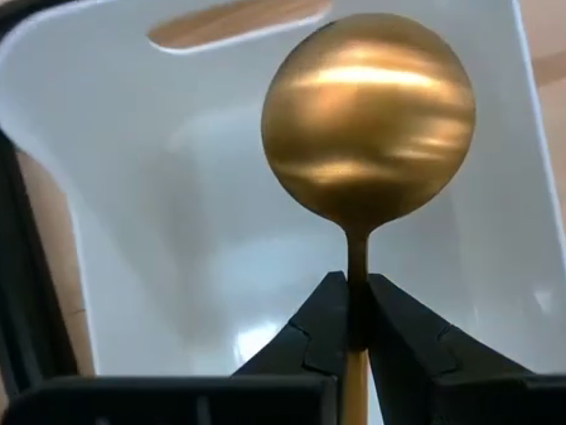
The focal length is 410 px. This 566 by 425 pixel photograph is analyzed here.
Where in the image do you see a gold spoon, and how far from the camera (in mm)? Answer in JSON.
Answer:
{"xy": [366, 117], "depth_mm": 86}

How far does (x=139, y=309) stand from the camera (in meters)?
0.16

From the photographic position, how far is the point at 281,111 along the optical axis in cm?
9.3

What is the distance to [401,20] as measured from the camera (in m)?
0.09

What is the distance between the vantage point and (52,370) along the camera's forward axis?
0.614 feet

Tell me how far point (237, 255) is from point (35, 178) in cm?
10.8

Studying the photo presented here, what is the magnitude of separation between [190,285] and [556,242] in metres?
0.15

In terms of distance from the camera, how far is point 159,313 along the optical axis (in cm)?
16.8

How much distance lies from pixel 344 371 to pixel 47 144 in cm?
11.7

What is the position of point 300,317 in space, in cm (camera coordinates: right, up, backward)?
(0.3, -2.0, -7.8)

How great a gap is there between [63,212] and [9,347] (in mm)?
63

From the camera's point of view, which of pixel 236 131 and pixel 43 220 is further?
pixel 43 220

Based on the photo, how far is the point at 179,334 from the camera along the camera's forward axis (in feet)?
0.58

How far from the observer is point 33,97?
0.12 metres

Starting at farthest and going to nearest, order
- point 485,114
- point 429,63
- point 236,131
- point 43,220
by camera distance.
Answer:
point 43,220 > point 236,131 > point 485,114 > point 429,63

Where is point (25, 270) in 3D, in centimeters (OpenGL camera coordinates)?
(-11.6, -2.6, -19.5)

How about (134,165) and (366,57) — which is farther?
(134,165)

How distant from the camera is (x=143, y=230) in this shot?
0.17 meters
